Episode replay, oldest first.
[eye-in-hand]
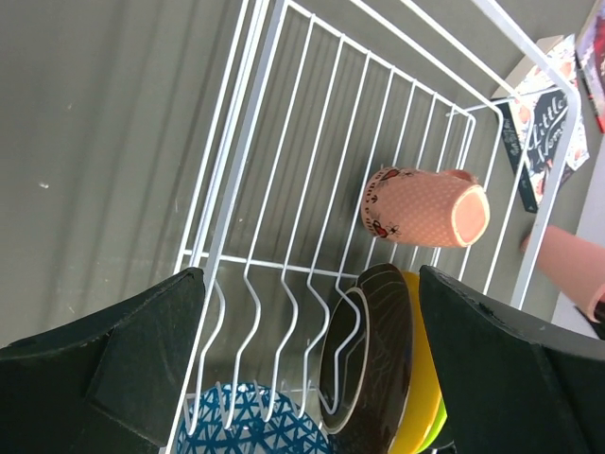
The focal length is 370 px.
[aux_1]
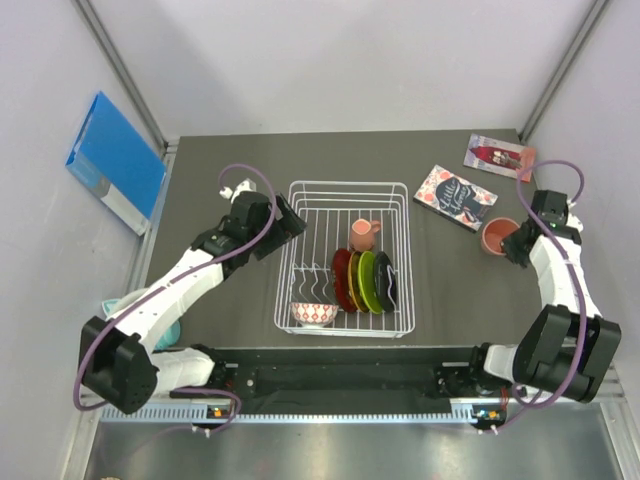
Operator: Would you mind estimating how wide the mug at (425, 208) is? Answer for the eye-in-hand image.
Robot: 2.3 in
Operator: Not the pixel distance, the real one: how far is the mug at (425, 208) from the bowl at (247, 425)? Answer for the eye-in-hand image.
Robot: 8.8 in
